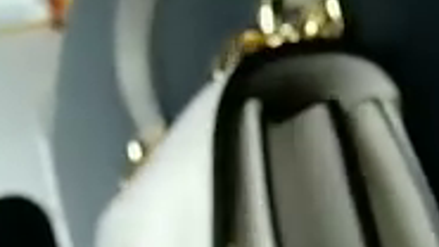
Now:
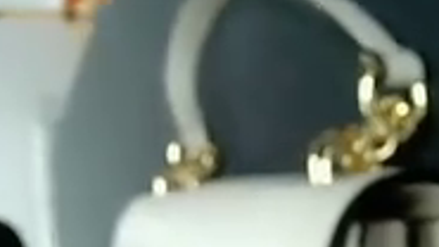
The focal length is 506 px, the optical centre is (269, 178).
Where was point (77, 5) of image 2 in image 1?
[61, 12]
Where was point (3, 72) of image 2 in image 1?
[0, 90]
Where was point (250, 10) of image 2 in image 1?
out of view
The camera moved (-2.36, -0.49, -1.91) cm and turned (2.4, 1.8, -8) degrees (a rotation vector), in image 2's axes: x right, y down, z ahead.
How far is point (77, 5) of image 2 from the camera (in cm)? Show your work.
Same point in image 1: (61, 12)
Lens distortion: too large to triangulate
Depth by eye ~ 313.5 cm
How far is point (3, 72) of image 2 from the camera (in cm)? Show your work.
Same point in image 1: (0, 90)
Lens distortion: too large to triangulate
Depth by eye ~ 276.5 cm
